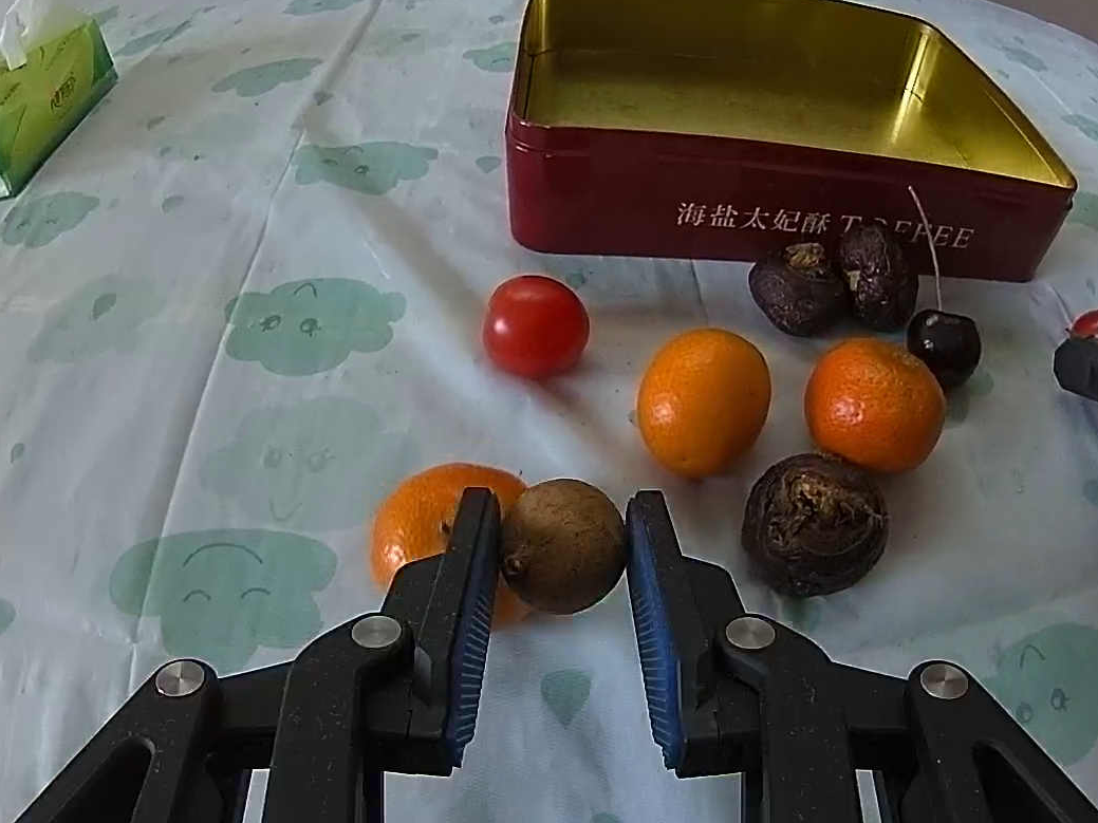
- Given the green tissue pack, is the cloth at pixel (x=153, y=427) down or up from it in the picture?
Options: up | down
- down
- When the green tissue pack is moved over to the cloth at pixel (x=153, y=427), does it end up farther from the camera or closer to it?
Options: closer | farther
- closer
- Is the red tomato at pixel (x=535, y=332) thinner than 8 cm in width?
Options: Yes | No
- Yes
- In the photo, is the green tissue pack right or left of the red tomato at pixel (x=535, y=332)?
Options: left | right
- left
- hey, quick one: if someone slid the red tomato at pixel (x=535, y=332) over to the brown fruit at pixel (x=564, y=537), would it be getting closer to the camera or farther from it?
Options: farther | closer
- closer
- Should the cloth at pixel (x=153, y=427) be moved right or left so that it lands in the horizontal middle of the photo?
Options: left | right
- right
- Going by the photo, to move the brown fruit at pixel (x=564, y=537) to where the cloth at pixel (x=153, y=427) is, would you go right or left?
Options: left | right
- left
